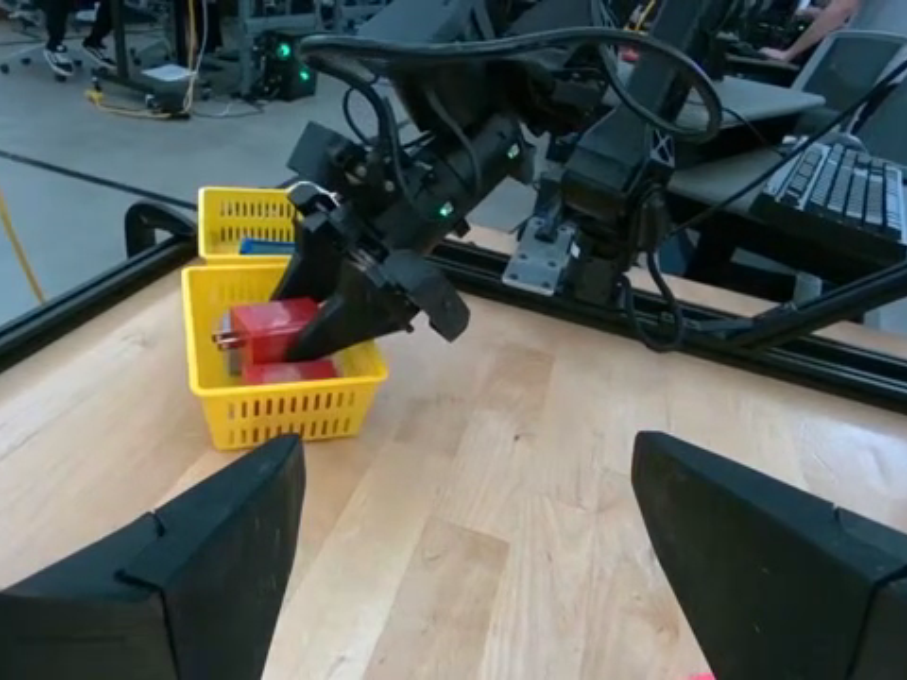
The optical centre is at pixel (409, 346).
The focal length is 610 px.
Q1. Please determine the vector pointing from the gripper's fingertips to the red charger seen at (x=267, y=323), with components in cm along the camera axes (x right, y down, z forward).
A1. (-9.9, -3.3, 27.5)

